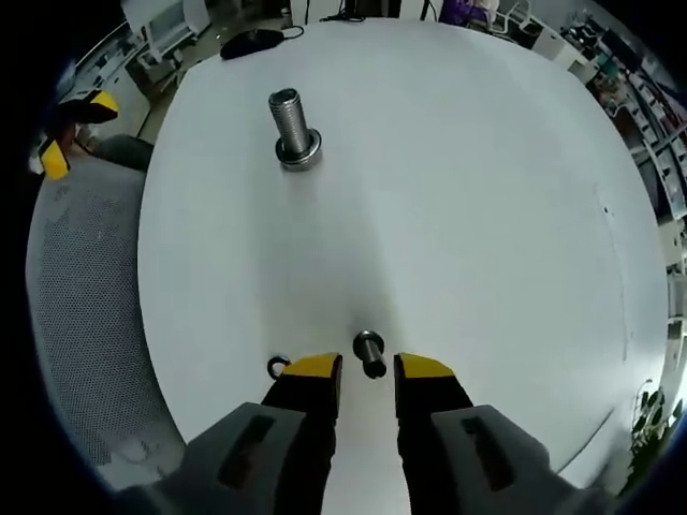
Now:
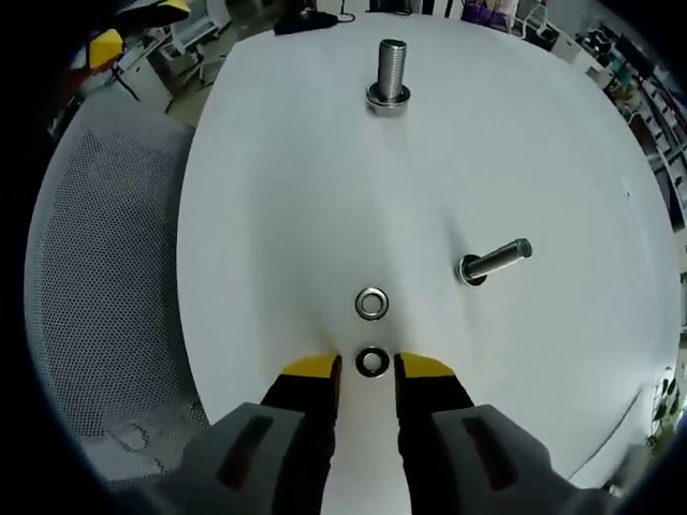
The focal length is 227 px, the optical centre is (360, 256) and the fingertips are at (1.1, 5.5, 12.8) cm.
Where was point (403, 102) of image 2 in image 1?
[312, 153]
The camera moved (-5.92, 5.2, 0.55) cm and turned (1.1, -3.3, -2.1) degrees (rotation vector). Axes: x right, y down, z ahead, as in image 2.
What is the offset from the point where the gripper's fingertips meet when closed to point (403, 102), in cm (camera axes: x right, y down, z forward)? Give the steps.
Same point in image 1: (312, 153)
Lens distortion: too large to triangulate
Depth by eye ≈ 14.9 cm
Right of the camera ≈ 3.4 cm
Down from the camera ≈ -12.3 cm
From the fingertips = (right, down, depth) - fingertips = (3.4, -12.3, 14.9) - (1.1, 5.5, 12.8) = (2.3, -17.8, 2.1) cm
Would closing now pinch that exact spot? no
